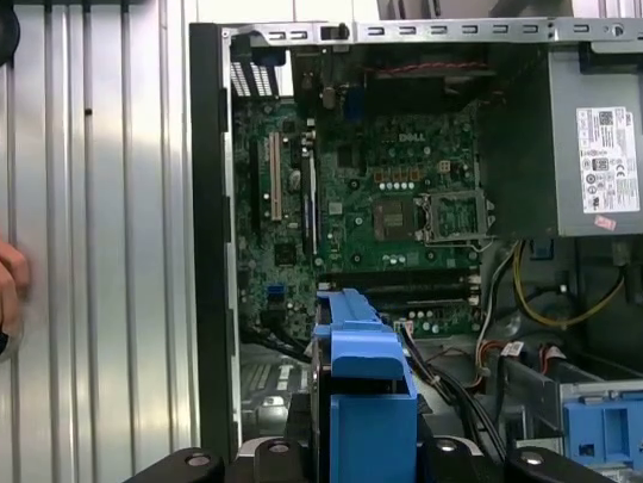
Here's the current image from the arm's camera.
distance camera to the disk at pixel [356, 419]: 4.6 in
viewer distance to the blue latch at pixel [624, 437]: 12.8 in
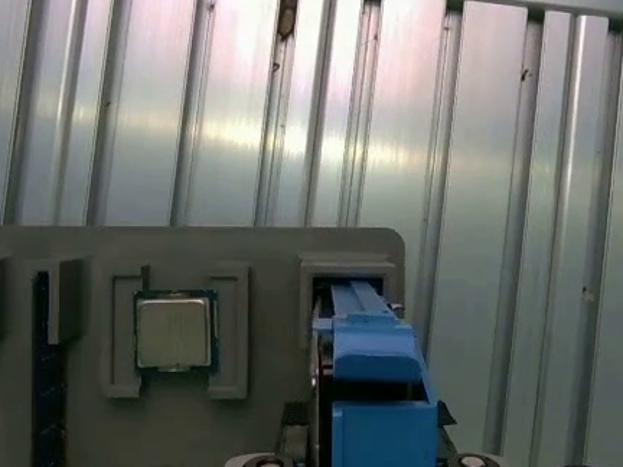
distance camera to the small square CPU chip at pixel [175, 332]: 10.0 in
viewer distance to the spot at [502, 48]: 10.7 in
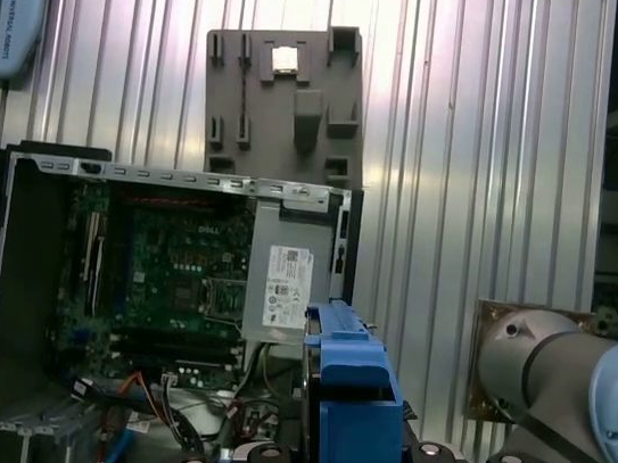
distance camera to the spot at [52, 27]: 24.2 in
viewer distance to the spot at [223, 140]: 23.6 in
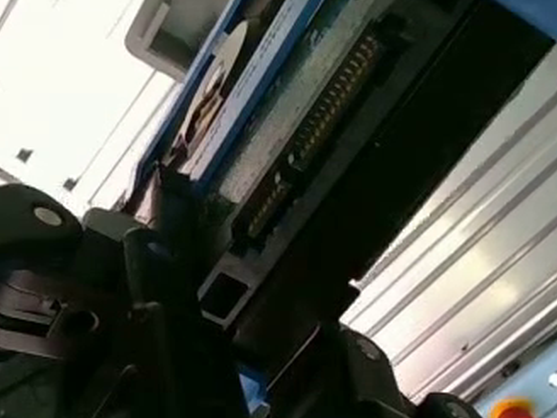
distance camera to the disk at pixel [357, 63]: 4.6 in
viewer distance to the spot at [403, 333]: 23.3 in
